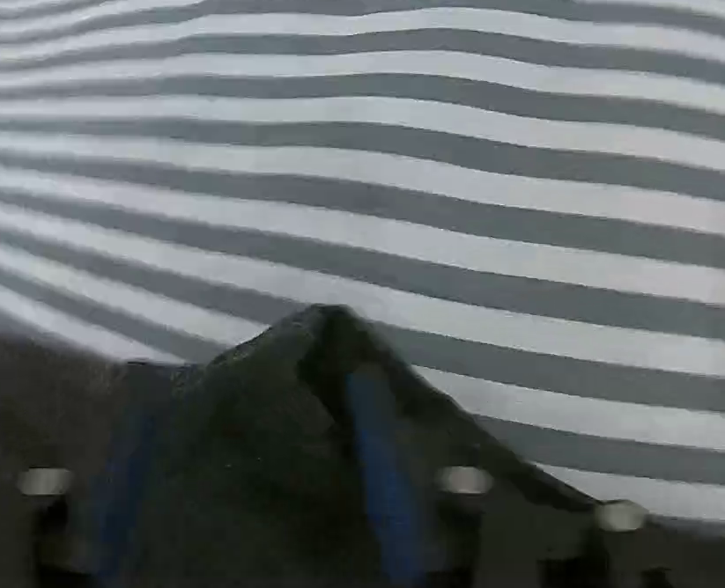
<question>If you measured straight from the spot at (177,11) to the spot at (341,570) with a ruler, what would you get?</question>
<answer>197 millimetres</answer>
<question>If you measured straight from the spot at (36,423) to the spot at (602,437) with a ruler, what would you get?</question>
<answer>168 millimetres</answer>
<question>If you measured straight from the spot at (83,496) to the spot at (588,353) with a ruler, what would you get?</question>
<answer>108 millimetres</answer>
<question>Would the spot at (588,353) be more than 200 millimetres from the camera in this shot?</question>
<answer>no</answer>
<question>Estimate the distance between the camera and the spot at (341,570).</question>
<answer>117 millimetres</answer>
<question>Of the spot at (36,423) and the spot at (83,496), is the latter farther from the camera?</question>
<answer>no</answer>
<question>Please report the distance between the lens and the spot at (117,297).</question>
<answer>158 millimetres</answer>
